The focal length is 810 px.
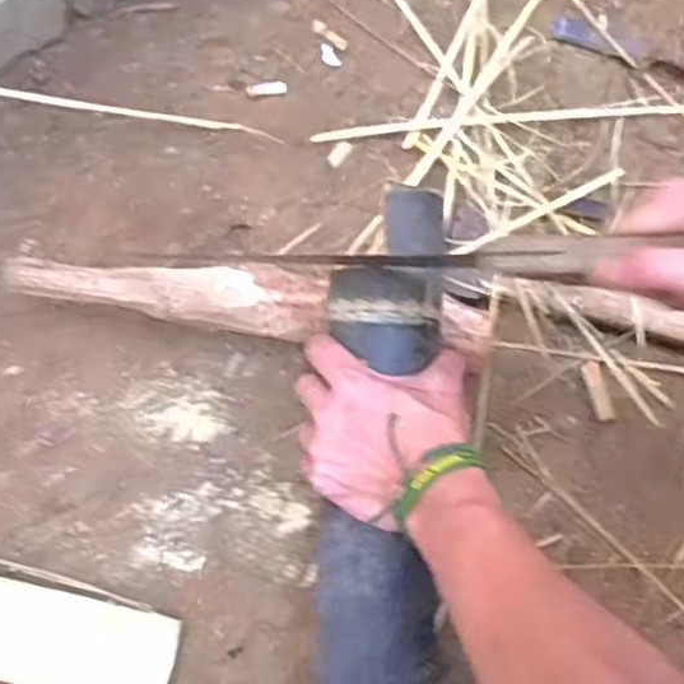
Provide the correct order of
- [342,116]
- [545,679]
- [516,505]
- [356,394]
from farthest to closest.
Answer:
[342,116]
[516,505]
[356,394]
[545,679]

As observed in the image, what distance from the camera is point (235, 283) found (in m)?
0.616

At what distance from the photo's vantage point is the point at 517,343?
62.5 cm

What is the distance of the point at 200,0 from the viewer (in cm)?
70.7

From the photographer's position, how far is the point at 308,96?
68.5 centimetres

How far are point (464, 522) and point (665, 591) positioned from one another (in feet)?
0.883

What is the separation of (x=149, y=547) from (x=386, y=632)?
219 millimetres

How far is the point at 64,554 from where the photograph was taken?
25.16 inches

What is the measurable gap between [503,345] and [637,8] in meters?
0.318

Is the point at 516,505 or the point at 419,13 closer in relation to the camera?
the point at 516,505

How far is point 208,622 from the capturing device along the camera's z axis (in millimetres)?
616

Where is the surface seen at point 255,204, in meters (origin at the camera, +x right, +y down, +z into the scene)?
(-0.067, -0.112, 0.672)

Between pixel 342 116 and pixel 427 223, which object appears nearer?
pixel 427 223

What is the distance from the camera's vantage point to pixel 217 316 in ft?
2.040

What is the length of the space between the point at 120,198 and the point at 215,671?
376 millimetres

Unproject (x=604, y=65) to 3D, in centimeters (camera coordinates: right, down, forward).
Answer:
(22.1, -23.1, 66.0)

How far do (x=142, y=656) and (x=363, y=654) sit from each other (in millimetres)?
192

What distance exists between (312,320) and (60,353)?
0.212 m

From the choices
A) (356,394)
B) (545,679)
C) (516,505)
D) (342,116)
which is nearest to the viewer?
(545,679)

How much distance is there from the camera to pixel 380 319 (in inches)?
20.62

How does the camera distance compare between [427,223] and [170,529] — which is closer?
[427,223]

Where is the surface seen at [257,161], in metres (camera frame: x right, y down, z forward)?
(-0.066, -0.148, 0.678)

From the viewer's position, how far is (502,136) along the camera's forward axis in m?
0.657
